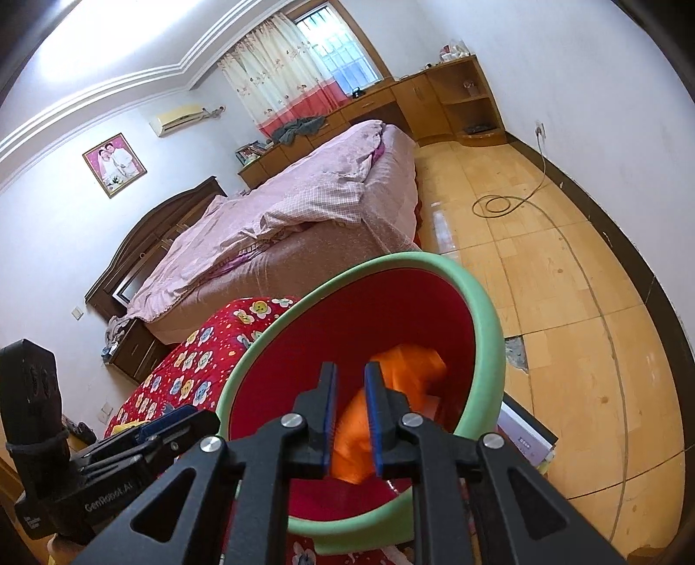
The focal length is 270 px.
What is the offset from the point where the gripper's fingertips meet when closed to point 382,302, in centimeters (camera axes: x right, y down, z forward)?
(3.4, -3.6, 14.5)

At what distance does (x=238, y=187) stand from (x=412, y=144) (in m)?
2.38

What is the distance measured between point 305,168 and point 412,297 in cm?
152.5

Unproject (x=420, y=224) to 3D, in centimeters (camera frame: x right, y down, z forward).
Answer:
(39.3, -42.6, 138.5)

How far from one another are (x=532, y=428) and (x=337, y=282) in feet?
1.10

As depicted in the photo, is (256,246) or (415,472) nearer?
(415,472)

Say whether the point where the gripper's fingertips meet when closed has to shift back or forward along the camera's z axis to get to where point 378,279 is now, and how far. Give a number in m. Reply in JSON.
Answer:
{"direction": "forward", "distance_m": 0.132}

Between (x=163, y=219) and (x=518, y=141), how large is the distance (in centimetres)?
318.2

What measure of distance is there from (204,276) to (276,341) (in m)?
1.03

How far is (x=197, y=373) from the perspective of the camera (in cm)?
32.8

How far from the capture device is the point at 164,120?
6.567ft

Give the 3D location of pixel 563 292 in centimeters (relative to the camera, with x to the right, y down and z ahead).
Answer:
(71.5, -3.2, 67.5)

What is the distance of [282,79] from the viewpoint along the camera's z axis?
238.2cm

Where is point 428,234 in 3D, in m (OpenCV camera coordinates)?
(0.410, -0.347, 1.296)

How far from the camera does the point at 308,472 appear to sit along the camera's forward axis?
0.214ft

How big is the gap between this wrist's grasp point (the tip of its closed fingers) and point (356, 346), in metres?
0.18

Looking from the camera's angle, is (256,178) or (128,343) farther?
(256,178)

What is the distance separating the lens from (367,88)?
2.41m

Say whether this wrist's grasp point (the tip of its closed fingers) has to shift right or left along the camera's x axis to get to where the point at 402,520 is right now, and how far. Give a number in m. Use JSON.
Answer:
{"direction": "right", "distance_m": 0.024}

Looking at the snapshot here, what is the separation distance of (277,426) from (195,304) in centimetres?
131.5

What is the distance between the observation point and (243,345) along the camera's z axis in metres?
0.34

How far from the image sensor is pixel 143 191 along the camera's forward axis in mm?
1957

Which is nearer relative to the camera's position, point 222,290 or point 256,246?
point 256,246

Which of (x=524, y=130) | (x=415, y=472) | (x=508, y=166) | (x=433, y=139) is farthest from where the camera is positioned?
(x=433, y=139)

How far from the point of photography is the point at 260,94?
256.5 cm

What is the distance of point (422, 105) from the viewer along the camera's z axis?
2.05 meters

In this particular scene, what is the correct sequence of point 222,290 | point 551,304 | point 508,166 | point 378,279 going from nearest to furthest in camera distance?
point 378,279 → point 551,304 → point 222,290 → point 508,166
